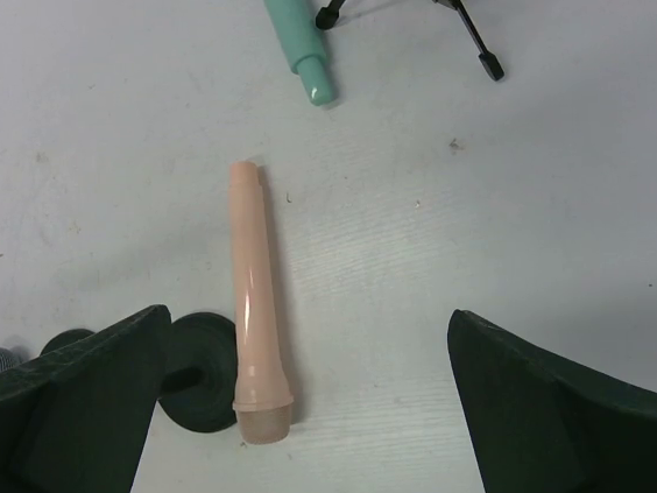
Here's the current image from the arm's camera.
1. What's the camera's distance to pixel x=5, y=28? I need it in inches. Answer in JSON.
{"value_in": 21}
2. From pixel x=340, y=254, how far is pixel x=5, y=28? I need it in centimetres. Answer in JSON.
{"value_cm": 50}
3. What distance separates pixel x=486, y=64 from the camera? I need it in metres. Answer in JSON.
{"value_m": 0.33}
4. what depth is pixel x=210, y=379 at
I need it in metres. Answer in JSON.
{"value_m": 0.41}
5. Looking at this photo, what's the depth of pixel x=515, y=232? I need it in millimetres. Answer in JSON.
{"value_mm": 338}
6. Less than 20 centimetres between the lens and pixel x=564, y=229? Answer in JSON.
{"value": false}
